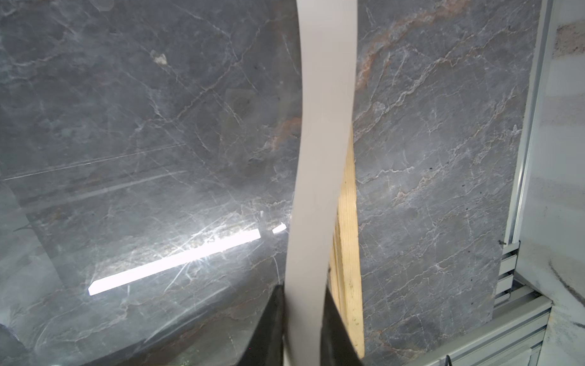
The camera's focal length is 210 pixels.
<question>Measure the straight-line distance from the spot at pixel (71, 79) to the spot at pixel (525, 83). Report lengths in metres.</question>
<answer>0.314</answer>
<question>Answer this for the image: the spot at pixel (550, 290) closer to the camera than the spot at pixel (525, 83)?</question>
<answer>no</answer>
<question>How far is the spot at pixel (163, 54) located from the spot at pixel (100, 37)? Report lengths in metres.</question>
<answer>0.026</answer>
